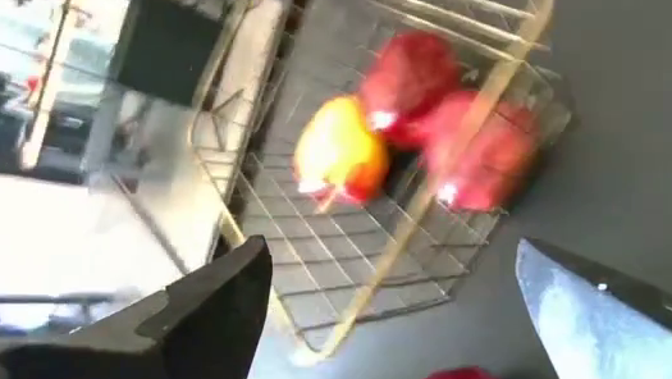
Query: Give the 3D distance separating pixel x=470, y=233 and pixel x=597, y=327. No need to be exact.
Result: Straight line: 230 mm.
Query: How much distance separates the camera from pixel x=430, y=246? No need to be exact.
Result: Maybe 323 mm.
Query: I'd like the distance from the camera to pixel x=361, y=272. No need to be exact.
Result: Looks like 374 mm.
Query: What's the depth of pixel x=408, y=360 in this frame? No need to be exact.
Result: I'd estimate 319 mm.
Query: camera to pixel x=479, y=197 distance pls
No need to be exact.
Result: About 250 mm.
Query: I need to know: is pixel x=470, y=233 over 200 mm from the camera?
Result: yes
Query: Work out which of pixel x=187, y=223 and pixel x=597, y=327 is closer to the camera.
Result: Pixel x=597, y=327 is nearer.
